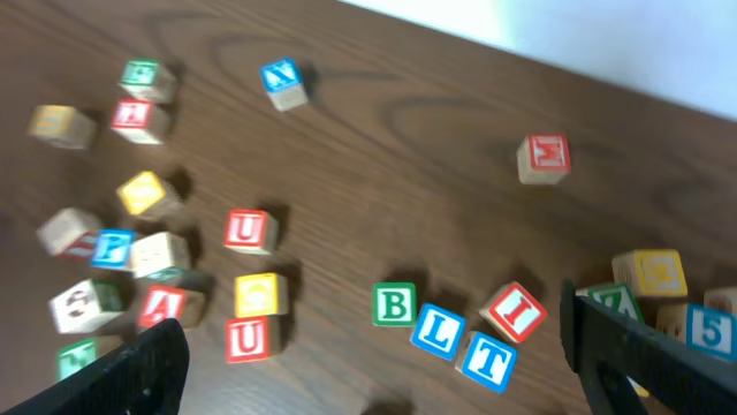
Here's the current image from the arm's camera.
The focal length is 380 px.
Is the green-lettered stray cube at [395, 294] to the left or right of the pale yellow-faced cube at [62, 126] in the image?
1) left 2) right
2
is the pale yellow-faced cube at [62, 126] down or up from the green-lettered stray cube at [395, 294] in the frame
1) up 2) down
1
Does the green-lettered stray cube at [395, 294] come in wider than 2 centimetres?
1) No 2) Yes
2
